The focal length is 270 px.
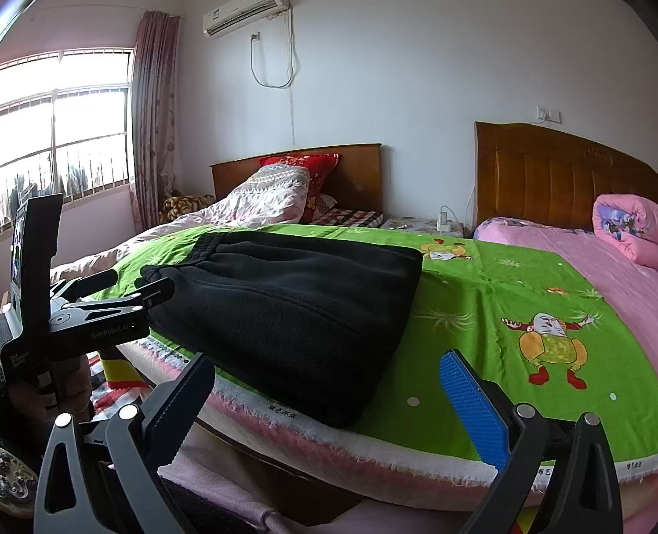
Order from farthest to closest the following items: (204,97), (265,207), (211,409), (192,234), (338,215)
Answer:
(204,97), (338,215), (265,207), (192,234), (211,409)

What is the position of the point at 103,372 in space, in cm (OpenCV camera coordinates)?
(-40.2, 18.1, 32.9)

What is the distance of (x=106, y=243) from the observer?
167.6 centimetres

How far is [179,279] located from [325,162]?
1585mm

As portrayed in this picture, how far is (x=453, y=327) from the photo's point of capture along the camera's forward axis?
0.27 metres

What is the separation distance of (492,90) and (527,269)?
4.913ft

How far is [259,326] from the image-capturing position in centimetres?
18.5

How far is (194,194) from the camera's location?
2.34 m

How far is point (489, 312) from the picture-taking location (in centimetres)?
29.0

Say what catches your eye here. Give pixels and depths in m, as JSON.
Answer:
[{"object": "pants", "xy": [291, 304], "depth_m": 0.202}, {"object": "green sheet", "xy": [525, 296], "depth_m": 0.318}]

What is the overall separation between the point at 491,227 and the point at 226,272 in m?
1.22

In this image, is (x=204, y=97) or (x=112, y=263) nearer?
(x=112, y=263)

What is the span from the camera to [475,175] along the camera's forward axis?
4.690 ft

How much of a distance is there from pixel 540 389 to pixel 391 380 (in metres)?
0.14

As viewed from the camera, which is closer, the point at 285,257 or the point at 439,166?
the point at 285,257

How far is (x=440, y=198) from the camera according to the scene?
159.9 cm

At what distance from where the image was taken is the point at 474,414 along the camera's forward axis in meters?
0.07

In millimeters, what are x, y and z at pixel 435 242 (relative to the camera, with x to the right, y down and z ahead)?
(235, -56, 568)
